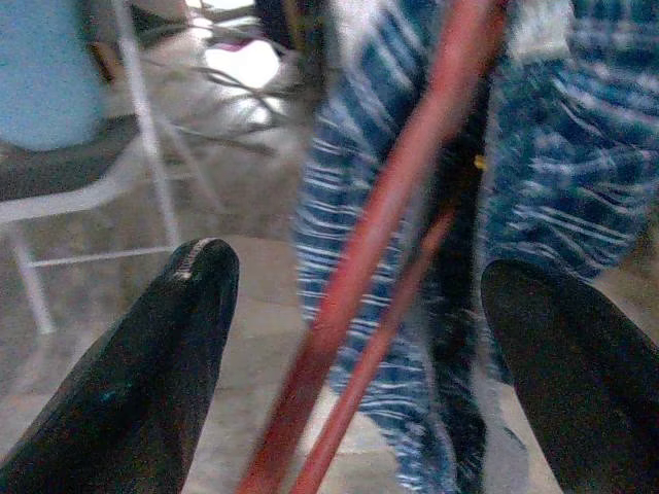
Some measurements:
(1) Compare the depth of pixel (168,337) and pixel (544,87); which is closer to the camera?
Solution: Pixel (168,337)
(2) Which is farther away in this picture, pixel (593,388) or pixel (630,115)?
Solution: Pixel (630,115)
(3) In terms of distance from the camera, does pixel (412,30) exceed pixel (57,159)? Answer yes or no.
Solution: No
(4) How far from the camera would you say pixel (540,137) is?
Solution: 0.177 metres
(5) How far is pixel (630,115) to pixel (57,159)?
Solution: 1.046 metres
